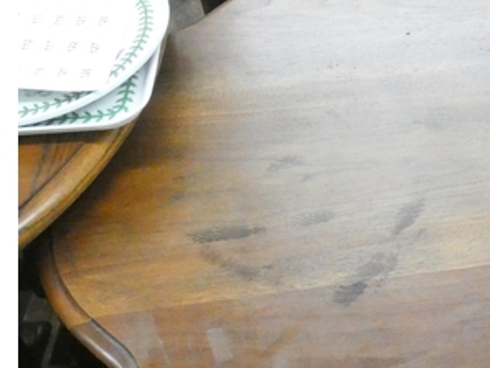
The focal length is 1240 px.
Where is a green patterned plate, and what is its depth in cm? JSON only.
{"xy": [121, 70], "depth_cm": 130.9}
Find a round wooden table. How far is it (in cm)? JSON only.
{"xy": [409, 263], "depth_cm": 127.7}
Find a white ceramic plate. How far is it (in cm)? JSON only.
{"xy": [146, 70], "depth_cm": 134.6}
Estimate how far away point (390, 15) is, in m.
1.510
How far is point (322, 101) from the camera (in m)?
1.422
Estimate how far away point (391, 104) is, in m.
1.416
